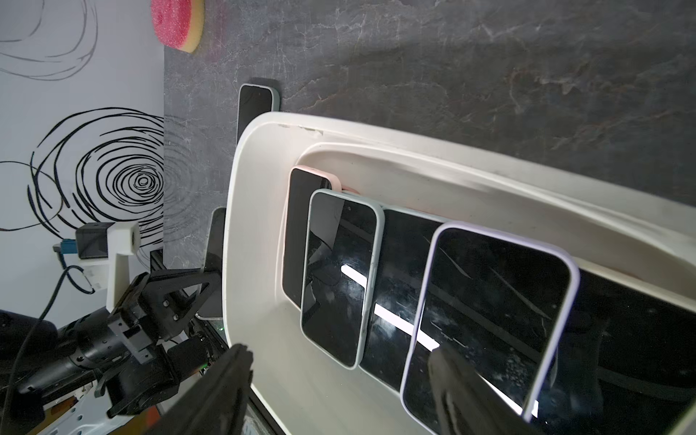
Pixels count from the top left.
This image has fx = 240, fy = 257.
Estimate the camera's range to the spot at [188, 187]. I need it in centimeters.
It's roughly 48.1 cm from the lens.
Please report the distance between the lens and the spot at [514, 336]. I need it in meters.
The spot at [514, 336] sits about 0.145 m away.
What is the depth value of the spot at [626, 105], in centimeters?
About 14.0 cm from the camera.
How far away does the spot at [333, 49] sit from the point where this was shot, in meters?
0.249 m.
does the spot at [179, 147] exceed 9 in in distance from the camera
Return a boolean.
true
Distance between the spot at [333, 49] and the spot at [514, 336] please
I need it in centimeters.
Straight line: 27.3 cm.
